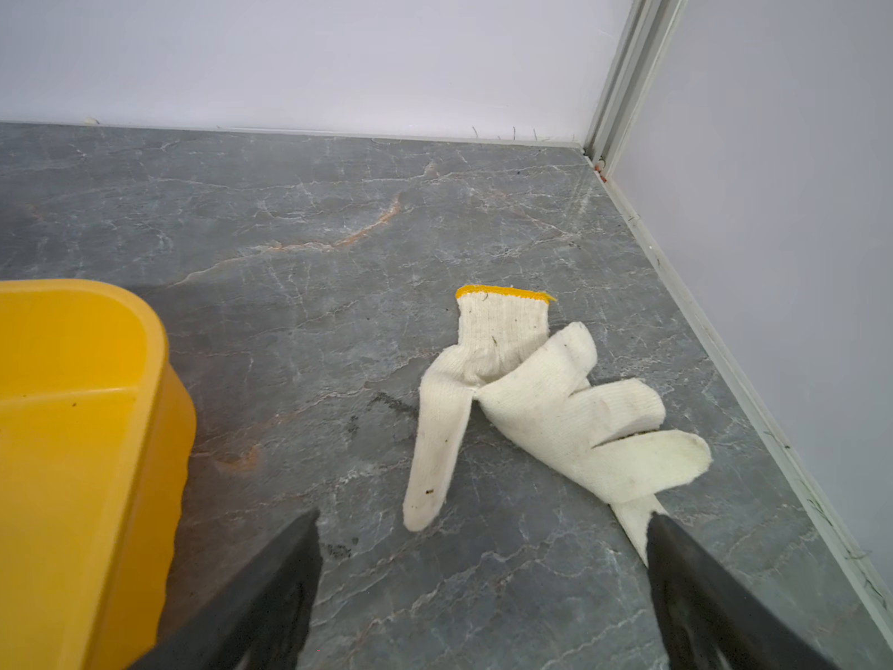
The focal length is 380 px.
Give the horizontal offset in the image from the fingertips to the yellow bin located at [161, 359]. Give it in m. Answer in JSON. Use signs: + is right. -> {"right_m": -0.123}
Left/right offset of the white knit glove located at [543, 394] with respect to the end effector (m)? Answer in JSON. Positive means right. -> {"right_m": 0.037}
In the camera on the hand, the yellow bin located at [161, 359] is how much up or down from the gripper center line (m)? Answer in JSON. Positive means down. -> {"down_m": -0.010}
